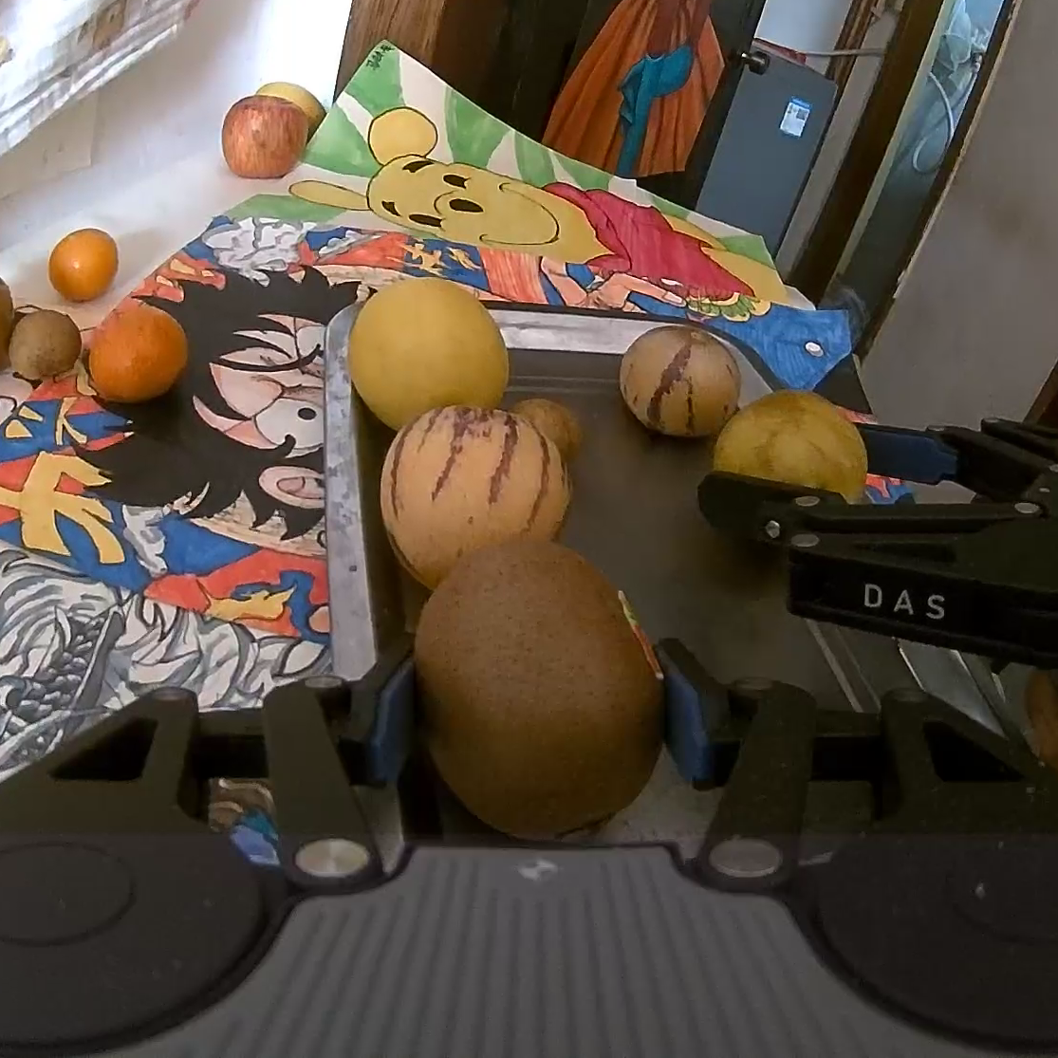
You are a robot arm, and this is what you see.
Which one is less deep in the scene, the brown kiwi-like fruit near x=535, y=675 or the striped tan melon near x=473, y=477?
The brown kiwi-like fruit, it seems.
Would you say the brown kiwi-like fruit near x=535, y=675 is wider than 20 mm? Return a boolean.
True
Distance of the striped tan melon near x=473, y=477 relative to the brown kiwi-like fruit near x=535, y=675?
Roughly 68 mm.
